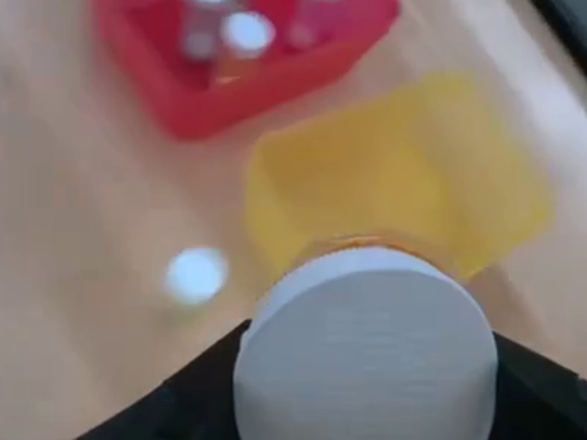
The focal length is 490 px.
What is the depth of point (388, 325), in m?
0.08
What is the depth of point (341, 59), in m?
0.34
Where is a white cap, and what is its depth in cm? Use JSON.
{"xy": [365, 374], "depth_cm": 7.9}
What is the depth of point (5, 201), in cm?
27.3
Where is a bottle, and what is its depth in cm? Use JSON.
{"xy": [248, 32], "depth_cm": 29.2}
